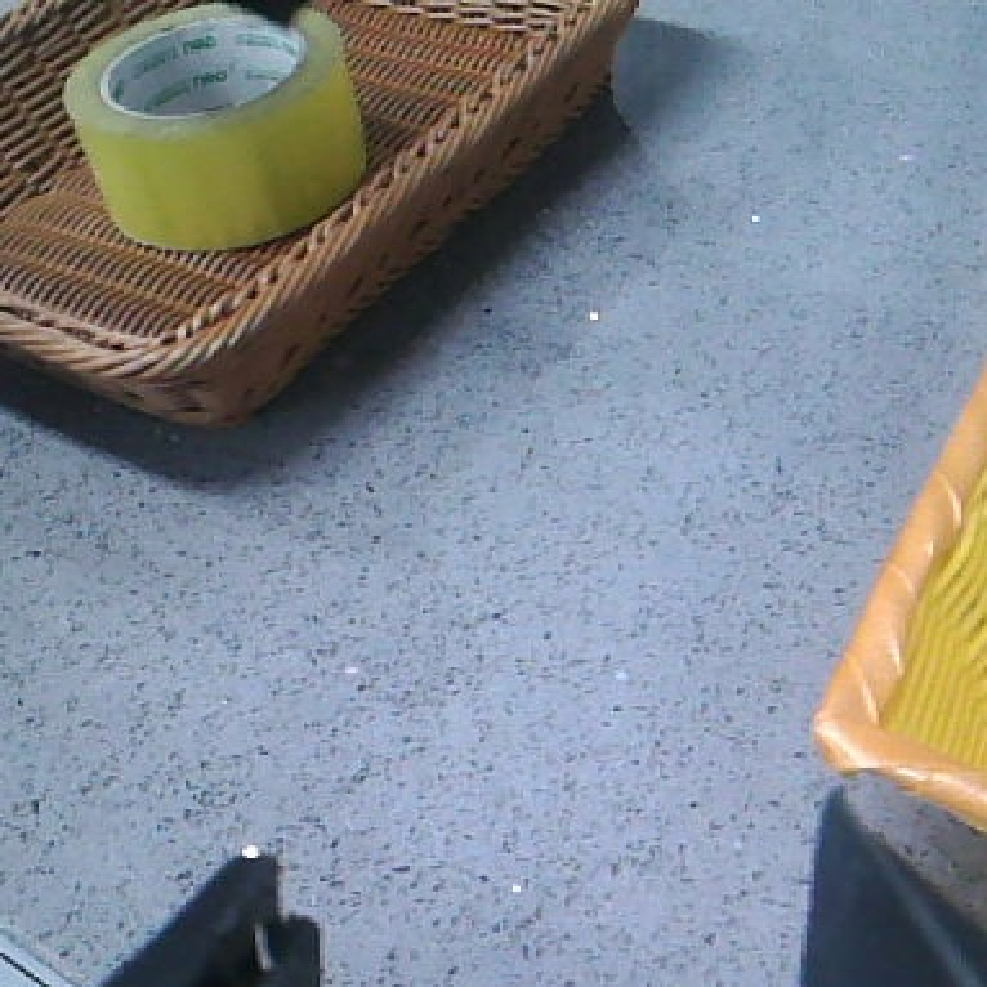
Looking through the wrist camera, do I go up or down to face the tape head-on?

Up.

Which side of the fingers is the tape on, and how far over? (in millimetres)

123 mm left.

Is the tape still farther away than 200 mm along the line the tool tip is pointing?

Yes.

